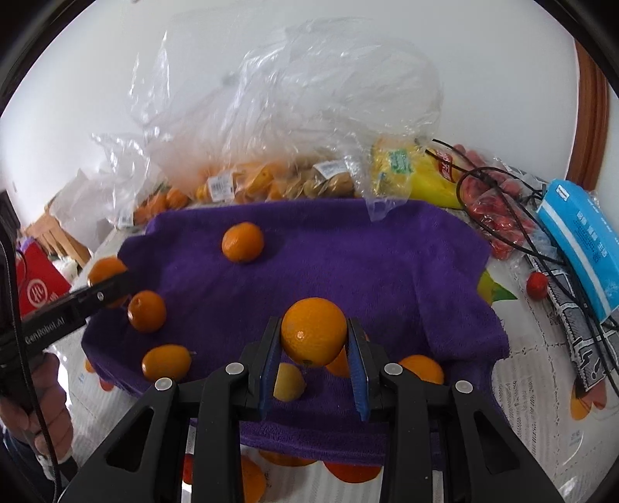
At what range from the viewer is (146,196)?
0.937 feet

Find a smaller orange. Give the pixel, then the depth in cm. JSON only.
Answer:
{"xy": [313, 331], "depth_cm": 10.0}

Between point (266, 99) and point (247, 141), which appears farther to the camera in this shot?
point (247, 141)

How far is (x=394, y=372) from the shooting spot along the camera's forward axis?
0.076 m

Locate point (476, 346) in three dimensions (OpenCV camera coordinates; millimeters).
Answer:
(89, 46, 103)

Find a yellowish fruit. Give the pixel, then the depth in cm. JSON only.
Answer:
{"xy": [288, 381], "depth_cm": 12.8}

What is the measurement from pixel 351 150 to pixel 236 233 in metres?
0.135

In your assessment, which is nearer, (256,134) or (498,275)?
(498,275)

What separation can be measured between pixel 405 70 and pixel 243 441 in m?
0.258

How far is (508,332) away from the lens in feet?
0.449

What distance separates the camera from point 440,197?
23.5 centimetres

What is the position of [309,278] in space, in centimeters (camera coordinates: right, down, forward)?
(-0.4, 1.3, 20.7)

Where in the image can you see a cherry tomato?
(537, 284)

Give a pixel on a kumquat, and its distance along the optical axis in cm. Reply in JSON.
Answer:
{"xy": [166, 362], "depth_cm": 13.4}

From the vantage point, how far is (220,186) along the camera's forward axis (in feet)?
1.022

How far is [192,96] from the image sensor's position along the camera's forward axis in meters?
0.163

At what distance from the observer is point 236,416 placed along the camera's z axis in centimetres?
6.1

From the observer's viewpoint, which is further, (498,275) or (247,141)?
(247,141)

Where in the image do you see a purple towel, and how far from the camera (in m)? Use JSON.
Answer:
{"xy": [387, 262], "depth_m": 0.205}

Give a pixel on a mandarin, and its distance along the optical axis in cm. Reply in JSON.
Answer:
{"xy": [243, 241], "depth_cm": 21.4}

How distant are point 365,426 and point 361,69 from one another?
0.267 meters

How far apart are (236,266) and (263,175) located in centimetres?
13.2

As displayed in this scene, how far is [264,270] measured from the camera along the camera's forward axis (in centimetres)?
22.1
